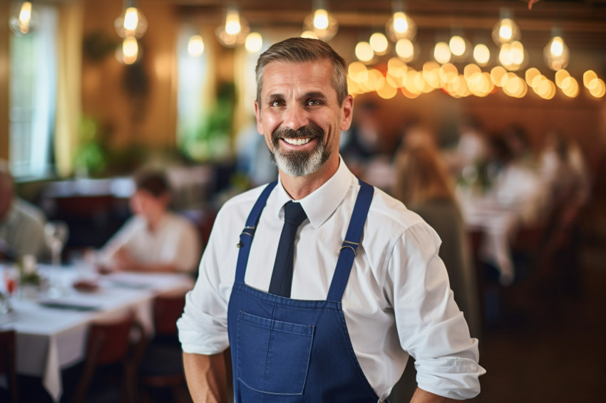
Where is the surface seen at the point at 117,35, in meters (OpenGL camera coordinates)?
(-2.88, 2.58, -10.21)

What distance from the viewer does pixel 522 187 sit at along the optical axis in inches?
306

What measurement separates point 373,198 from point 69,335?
6.48ft

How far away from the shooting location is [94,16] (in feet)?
31.6

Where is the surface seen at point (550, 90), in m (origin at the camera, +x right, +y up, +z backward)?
(6.09, 2.74, -16.17)

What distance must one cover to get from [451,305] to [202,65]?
12843 millimetres

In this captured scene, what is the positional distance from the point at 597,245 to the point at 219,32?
27.1ft

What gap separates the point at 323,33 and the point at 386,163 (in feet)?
26.1

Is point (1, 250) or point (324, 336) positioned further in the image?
point (1, 250)

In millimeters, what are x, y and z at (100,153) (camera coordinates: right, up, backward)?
(-2905, 689, -9422)

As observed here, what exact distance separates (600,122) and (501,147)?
32.4ft

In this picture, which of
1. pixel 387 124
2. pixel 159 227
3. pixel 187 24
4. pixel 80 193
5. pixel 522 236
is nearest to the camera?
pixel 159 227

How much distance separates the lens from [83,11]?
9328 millimetres

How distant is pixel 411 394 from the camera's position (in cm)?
284

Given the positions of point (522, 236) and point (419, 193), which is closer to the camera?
point (419, 193)

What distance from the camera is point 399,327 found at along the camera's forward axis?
5.14 feet

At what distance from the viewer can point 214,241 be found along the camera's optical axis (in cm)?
186

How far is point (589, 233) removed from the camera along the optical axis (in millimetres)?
11195

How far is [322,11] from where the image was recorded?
192 inches

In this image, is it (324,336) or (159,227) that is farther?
(159,227)

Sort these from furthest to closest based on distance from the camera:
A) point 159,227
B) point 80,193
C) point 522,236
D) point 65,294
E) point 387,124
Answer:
point 387,124
point 80,193
point 522,236
point 159,227
point 65,294

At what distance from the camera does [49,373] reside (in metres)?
2.96

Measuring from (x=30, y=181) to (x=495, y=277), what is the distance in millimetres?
5808
